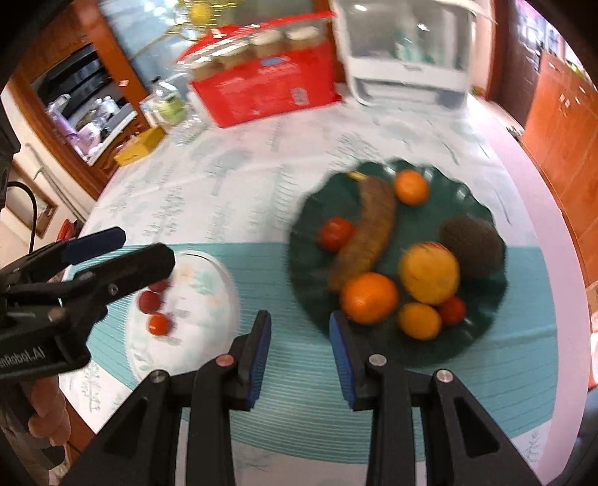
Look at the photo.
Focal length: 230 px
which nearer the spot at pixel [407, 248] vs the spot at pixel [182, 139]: spot at pixel [407, 248]
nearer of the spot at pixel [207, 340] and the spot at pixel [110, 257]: spot at pixel [207, 340]
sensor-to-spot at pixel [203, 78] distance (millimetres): 319
